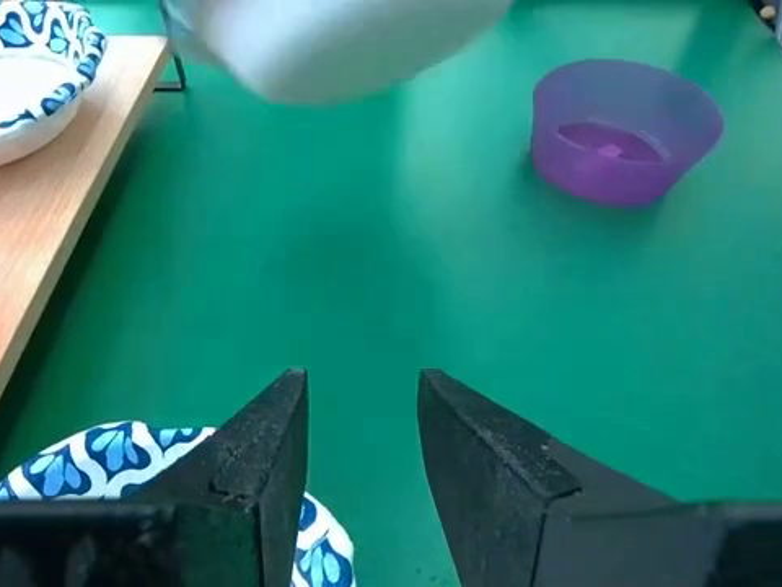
Q: left or right: which way should the purple bowl at 628,123 move to be centred horizontally in the shot?
A: left
Q: The gripper should line up with the purple bowl at 628,123. Does that mean moving down or up in the image?
A: up
